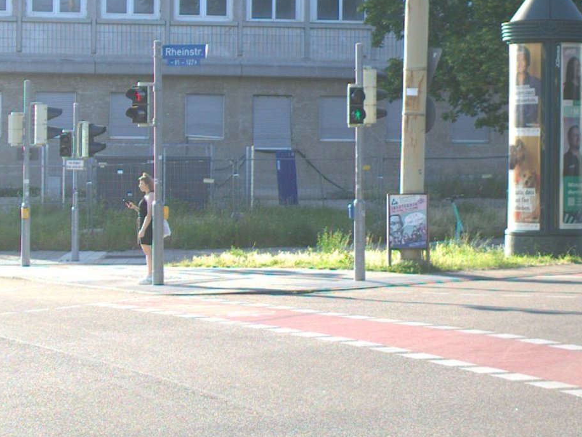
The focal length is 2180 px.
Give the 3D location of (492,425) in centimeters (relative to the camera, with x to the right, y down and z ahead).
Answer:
(124, 127, 1351)

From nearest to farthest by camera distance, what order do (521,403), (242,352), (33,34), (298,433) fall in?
1. (298,433)
2. (521,403)
3. (242,352)
4. (33,34)

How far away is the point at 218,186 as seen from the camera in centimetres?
5598

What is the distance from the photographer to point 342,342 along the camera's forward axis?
789 inches

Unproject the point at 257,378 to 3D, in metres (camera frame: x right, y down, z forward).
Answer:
(-0.26, 1.22, 16.84)

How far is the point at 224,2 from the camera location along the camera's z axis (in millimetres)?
68193

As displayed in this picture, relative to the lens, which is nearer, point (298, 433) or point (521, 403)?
point (298, 433)

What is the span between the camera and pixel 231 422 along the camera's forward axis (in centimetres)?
1399

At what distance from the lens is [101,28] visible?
67.3 meters

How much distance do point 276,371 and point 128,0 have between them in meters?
51.2

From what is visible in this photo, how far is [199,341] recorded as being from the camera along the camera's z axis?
2035cm

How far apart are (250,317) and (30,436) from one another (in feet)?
34.1

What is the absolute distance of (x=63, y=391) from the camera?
15.8m

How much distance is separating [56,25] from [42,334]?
4621 centimetres

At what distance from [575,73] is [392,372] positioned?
23700 mm

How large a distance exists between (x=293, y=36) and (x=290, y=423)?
55.0m

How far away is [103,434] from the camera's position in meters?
13.2

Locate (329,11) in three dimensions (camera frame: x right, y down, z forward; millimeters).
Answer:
(1203, -6466, 68673)

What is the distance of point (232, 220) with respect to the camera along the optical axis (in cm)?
5211

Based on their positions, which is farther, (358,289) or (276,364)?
(358,289)

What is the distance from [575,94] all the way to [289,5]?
95.5ft

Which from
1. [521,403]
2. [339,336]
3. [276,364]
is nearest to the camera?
[521,403]

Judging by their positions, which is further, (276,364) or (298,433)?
(276,364)
